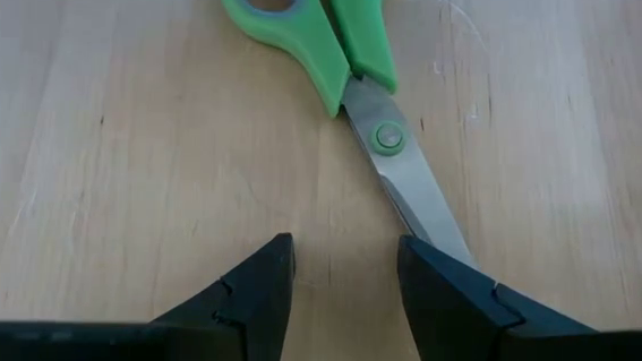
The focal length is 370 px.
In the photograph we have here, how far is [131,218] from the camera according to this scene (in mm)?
112

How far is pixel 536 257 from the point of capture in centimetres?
10.8

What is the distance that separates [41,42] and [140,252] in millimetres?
86

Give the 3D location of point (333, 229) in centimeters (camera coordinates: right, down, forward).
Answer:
(0.4, 1.5, 11.3)

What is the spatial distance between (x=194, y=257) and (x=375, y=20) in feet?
0.30

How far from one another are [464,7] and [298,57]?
0.210 feet

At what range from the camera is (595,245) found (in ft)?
0.36

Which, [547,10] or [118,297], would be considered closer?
[118,297]

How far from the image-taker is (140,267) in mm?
108

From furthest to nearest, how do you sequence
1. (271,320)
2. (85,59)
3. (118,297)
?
(85,59) > (118,297) > (271,320)

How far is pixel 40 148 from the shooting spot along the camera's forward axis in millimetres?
117

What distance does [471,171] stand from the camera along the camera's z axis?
0.12 meters

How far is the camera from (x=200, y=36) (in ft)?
0.43

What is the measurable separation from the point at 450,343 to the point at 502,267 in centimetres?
4.4

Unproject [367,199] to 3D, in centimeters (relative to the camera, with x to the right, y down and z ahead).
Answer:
(1.5, 0.6, 11.6)

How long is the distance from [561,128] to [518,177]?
2.3cm

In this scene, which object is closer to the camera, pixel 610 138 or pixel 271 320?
pixel 271 320

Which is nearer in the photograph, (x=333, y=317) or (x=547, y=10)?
(x=333, y=317)

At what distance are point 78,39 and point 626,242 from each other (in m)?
0.19

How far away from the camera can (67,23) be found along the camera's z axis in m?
0.13

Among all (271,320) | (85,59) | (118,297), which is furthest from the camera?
(85,59)

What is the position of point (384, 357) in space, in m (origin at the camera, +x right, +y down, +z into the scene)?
(0.018, 0.050, 0.103)

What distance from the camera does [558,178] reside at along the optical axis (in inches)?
4.50
